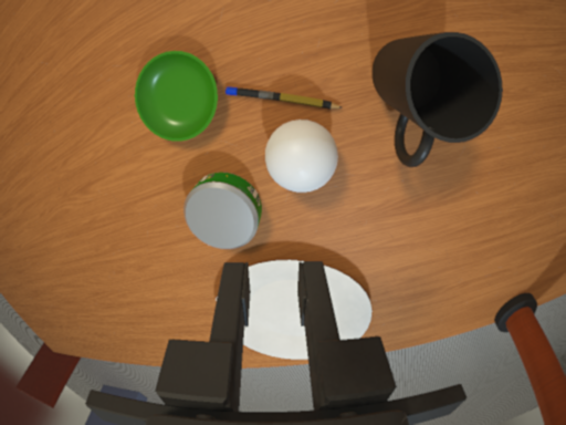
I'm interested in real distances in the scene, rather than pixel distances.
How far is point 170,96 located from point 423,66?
0.256 meters

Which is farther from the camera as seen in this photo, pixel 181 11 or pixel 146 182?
pixel 146 182

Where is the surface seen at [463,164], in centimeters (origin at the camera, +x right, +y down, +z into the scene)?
(20.3, -5.4, 27.8)

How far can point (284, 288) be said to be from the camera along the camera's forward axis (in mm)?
390

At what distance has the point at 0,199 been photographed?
1.249ft

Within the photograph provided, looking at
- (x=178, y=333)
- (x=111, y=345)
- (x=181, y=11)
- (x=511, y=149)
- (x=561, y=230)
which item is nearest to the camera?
(x=181, y=11)

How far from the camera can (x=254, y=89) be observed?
0.868 feet

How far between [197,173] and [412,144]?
0.782ft

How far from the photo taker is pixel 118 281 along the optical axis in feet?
1.428

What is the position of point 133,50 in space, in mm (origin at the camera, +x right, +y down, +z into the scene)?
(-161, -174, 248)

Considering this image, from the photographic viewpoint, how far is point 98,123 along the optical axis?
0.963ft

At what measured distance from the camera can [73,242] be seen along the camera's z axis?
404mm

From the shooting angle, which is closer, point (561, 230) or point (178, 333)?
point (561, 230)

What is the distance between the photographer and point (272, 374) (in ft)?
5.582

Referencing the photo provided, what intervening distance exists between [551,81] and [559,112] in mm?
43

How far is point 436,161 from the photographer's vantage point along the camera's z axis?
0.923 ft

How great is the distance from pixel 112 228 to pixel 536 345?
67.9cm

